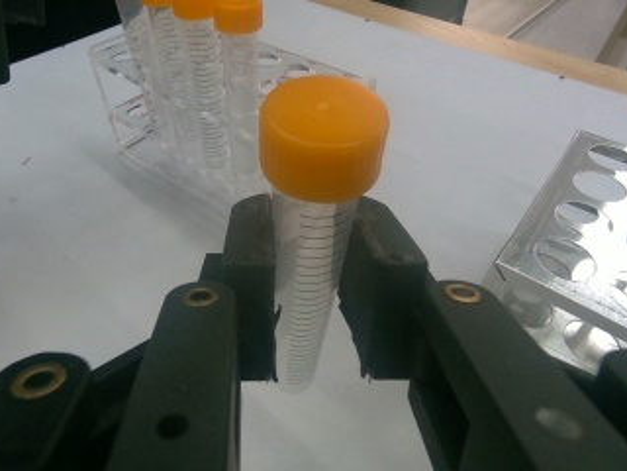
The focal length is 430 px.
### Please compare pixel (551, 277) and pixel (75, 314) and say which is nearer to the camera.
pixel (551, 277)

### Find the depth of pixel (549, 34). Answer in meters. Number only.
2.176

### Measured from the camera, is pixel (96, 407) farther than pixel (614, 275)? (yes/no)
No.

